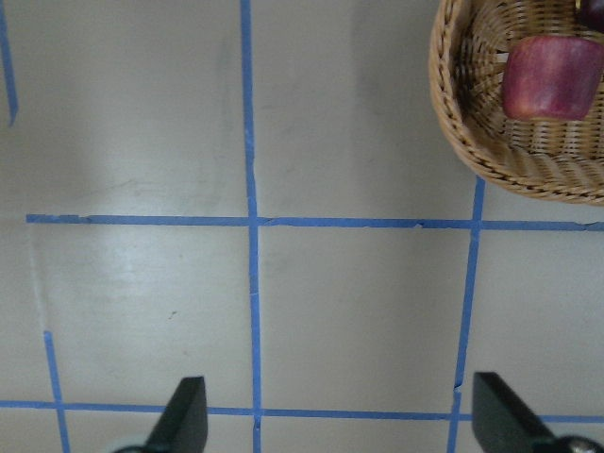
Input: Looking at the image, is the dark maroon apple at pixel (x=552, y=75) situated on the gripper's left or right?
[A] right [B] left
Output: [A] right
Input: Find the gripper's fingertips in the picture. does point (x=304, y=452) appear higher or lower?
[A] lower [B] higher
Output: [A] lower
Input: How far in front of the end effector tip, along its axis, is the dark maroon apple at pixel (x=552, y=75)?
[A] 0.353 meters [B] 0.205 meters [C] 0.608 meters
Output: [B] 0.205 meters
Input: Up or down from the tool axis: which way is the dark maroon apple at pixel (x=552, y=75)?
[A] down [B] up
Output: [B] up
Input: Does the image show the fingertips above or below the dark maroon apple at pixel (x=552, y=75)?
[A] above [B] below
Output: [B] below
